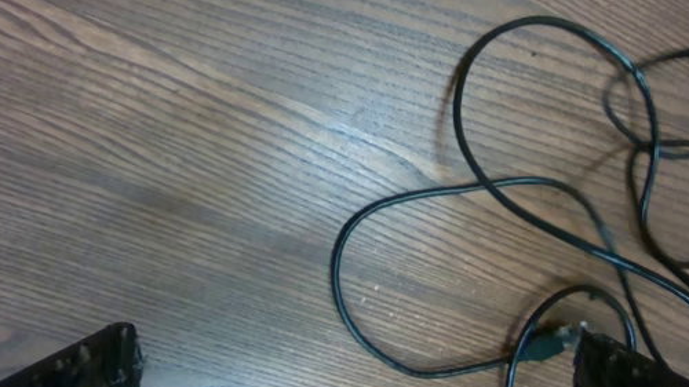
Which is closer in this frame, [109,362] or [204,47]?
[109,362]

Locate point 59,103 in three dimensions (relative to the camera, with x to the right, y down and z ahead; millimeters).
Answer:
(-146, -46, 235)

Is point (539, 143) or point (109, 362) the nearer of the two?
point (109, 362)

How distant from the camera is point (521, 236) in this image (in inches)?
11.36

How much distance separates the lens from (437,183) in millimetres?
276

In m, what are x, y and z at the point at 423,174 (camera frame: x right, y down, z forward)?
(0.049, -0.012, 0.274)

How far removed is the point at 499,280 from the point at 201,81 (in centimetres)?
21.7

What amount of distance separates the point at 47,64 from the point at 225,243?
12.8 cm

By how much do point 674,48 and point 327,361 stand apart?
32.0 cm

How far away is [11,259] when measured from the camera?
234mm

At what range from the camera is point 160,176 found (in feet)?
0.806

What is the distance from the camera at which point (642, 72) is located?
0.985 feet

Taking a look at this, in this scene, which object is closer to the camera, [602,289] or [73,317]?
[73,317]

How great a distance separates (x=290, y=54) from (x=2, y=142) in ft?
0.501

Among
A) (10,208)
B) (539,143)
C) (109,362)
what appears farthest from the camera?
(539,143)

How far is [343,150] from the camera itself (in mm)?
263

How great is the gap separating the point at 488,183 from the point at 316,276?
0.402ft

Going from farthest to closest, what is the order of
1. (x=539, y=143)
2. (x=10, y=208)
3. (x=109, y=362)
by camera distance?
1. (x=539, y=143)
2. (x=10, y=208)
3. (x=109, y=362)

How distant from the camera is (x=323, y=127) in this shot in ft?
0.854

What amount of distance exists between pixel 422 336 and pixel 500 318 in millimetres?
55

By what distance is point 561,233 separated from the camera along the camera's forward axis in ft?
0.966

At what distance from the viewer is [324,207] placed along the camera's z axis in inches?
10.36

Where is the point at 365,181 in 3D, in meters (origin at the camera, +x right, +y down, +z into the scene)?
(0.013, -0.007, 0.267)
